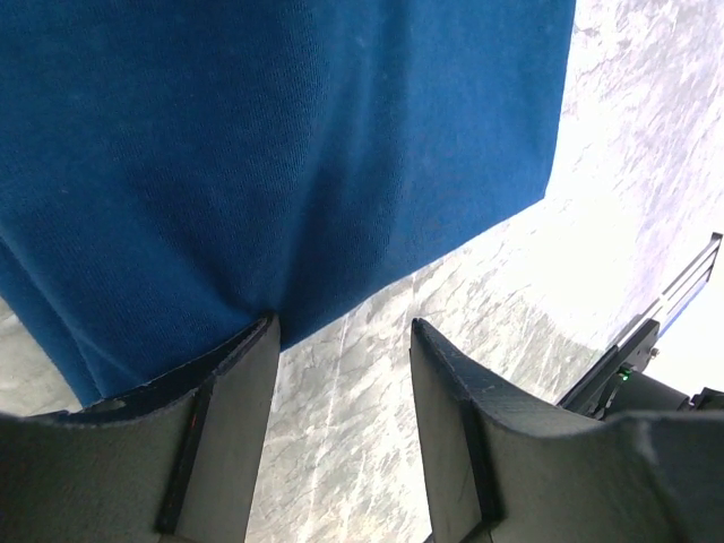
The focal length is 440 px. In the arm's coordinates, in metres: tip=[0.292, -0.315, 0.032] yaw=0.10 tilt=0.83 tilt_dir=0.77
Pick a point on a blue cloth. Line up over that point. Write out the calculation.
Blue cloth: pixel (217, 163)
Spot straight below the gripper: (330, 319)
Gap right in the picture ~ -0.035 m
Gap up in the picture ~ 0.057 m
Picture right, in the arm's axes = (cos(yaw), sin(yaw)) = (cos(0.10), sin(0.10)) = (0.995, 0.100)
Picture up, in the arm's axes = (-sin(yaw), cos(yaw)) = (-0.100, 0.995)
Move = gap right * picture right + gap up * picture up = -0.035 * (0.995, 0.100) + 0.057 * (-0.100, 0.995) = (-0.041, 0.053) m
Goal = tip + move = (0.292, -0.315) + (-0.041, 0.053) = (0.251, -0.262) m
Length of the move = sqrt((-0.041)**2 + 0.053**2) = 0.067 m
Already lined up (within 0.02 m)? 0.067 >= 0.02, so no
